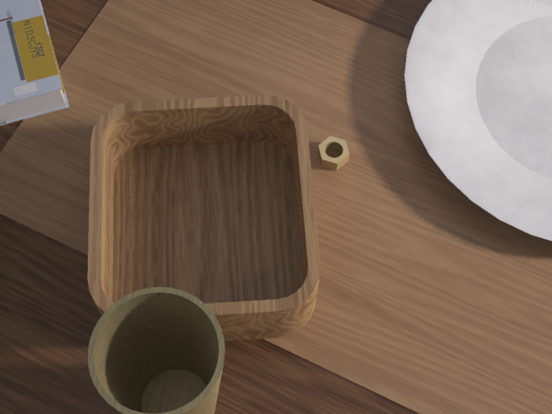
Estimate the distance between the camera and pixel [197, 272]. Roughly is fine. 59 cm
How far does the cup seen at [158, 354] lie from the point of view of this shot? Roughly is fine. 53 cm
Compute the depth of pixel [212, 406] in camera coordinates. Roughly is fine. 50 cm
Between the bin seen at [207, 210] and pixel [212, 406], how far is it? Roughly is fine. 15 cm
